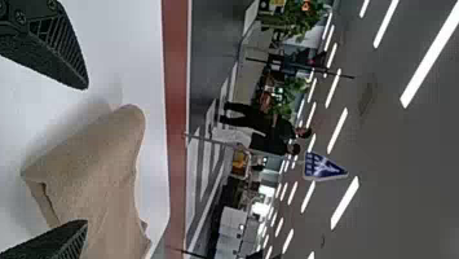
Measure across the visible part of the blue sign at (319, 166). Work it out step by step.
True size ≈ 41.1 cm
Edges: (304, 166), (339, 166)
Size in pixels = 339 - 304 = 35 px
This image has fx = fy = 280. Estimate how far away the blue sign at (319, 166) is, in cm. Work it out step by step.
Distance = focal length × true size / size in pixels = 280 × 41.1 / 35 = 328.8 cm
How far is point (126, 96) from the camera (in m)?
0.447
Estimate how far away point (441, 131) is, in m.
2.830
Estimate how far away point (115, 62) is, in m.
0.397
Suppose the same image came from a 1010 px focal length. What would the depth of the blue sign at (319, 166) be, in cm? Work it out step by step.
Distance = focal length × true size / size in pixels = 1010 × 41.1 / 35 = 1186.0 cm
